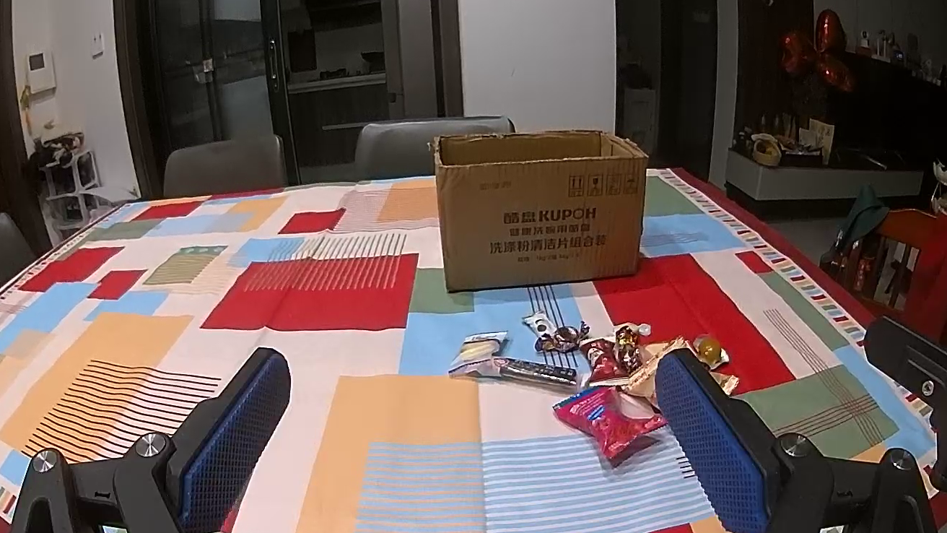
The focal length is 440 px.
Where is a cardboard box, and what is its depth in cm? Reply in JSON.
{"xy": [540, 208], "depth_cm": 46.5}
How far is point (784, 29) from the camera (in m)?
2.068
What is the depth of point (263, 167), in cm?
95.8
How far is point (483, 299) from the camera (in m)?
0.490
